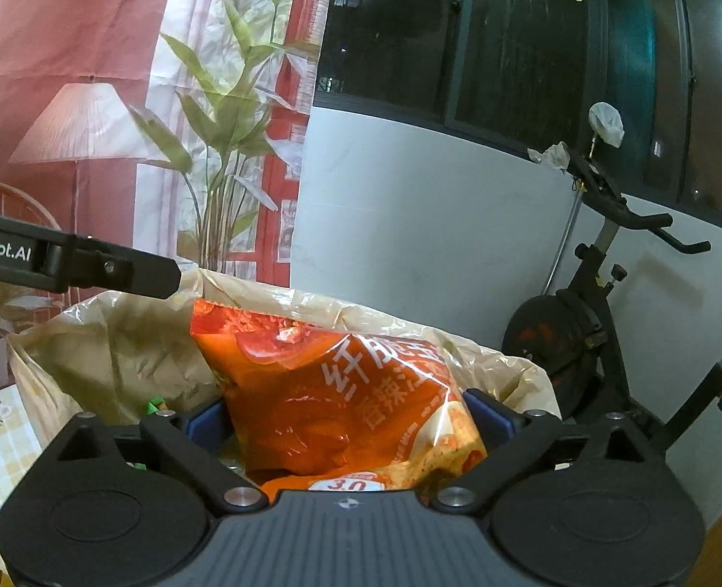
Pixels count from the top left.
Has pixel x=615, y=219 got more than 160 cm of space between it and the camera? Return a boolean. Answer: False
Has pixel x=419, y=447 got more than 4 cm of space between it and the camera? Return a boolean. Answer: True
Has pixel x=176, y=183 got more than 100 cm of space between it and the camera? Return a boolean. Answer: False
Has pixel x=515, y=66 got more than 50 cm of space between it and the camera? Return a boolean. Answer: True
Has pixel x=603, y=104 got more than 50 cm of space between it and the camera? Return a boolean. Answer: True
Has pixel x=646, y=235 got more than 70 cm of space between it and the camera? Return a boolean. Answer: True
